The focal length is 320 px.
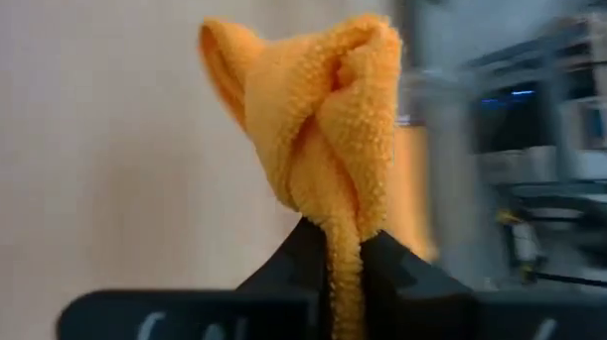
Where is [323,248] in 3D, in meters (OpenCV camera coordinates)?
(0.005, 0.019, 0.076)

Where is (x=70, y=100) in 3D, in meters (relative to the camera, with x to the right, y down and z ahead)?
(-0.139, -0.041, 0.189)

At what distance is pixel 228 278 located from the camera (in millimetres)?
246

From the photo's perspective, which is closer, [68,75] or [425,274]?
[425,274]

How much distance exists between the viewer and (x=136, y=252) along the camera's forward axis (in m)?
0.206

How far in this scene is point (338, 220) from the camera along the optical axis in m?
0.081

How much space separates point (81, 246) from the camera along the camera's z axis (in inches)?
7.36

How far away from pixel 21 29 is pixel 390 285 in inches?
9.11

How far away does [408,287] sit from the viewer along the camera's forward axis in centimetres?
5.9

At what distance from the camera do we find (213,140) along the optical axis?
0.247m

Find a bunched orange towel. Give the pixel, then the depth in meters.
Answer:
[319, 130], 0.083 meters

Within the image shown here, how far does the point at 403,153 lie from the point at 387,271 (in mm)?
292

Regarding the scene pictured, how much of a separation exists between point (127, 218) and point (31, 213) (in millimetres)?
48

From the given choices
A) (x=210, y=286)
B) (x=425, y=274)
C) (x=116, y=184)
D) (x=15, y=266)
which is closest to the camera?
(x=425, y=274)

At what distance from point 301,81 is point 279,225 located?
0.214 metres

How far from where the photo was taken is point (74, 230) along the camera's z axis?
185 mm

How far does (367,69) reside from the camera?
7.5cm

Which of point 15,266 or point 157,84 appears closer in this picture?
point 15,266
